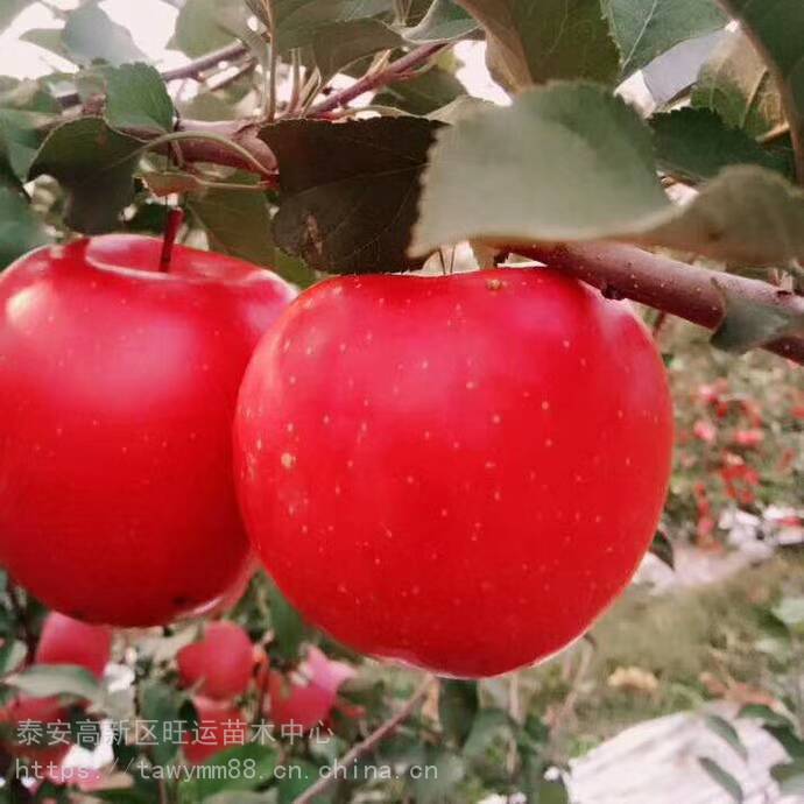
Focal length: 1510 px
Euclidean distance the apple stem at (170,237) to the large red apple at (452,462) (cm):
11
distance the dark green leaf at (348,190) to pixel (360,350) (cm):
3
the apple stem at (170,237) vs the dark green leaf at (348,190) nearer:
dark green leaf
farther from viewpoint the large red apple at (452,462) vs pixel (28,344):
pixel (28,344)
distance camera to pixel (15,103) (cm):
33
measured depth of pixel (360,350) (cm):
27
